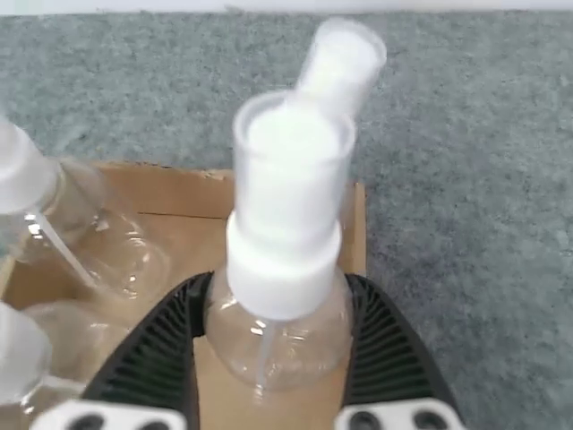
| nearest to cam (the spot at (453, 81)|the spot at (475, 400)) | The spot at (475, 400) |
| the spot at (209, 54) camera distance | 14.3 in |
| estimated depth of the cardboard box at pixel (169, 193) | 10.8 in |
